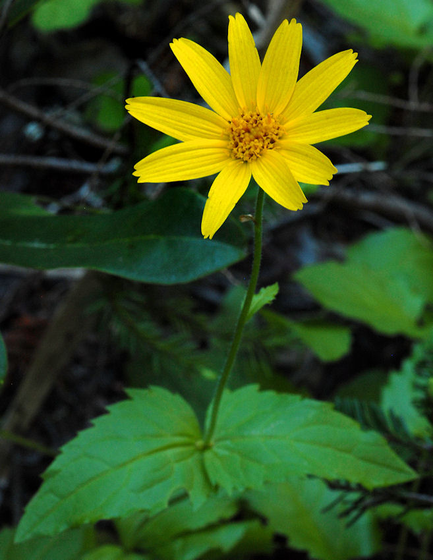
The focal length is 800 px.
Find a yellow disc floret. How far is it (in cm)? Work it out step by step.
Pixel: (252, 134)
Opposite edges: (229, 148), (277, 120)
Size in pixels = sqrt((277 - 229)^2 + (148 - 120)^2) = 56 px
Actual size ≈ 1.3 cm
Distance = focal length * actual size / size in pixels = 800 * 1.3 / 56 = 18.6 cm
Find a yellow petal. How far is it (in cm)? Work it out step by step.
Pixel: (177, 118)
Opposite edges: (126, 106), (225, 128)
Size in pixels = sqrt((225 - 126)^2 + (128 - 106)^2) = 101 px
Actual size ≈ 2.4 cm
Distance = focal length * actual size / size in pixels = 800 * 2.4 / 101 = 19.0 cm
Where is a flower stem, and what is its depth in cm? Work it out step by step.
Pixel: (240, 319)
Opposite edges: (206, 446), (263, 191)
Size in pixels = sqrt((263 - 206)^2 + (446 - 191)^2) = 261 px
Actual size ≈ 6.5 cm
Distance = focal length * actual size / size in pixels = 800 * 6.5 / 261 = 19.9 cm
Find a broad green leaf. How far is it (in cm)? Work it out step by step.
Pixel: (294, 443)
Opposite edges: (215, 433), (413, 472)
Size in pixels = sqrt((413 - 215)^2 + (472 - 433)^2) = 202 px
Actual size ≈ 5.4 cm
Distance = focal length * actual size / size in pixels = 800 * 5.4 / 202 = 21.4 cm
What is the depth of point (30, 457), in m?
0.29
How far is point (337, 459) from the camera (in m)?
0.21
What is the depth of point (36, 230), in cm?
23.1
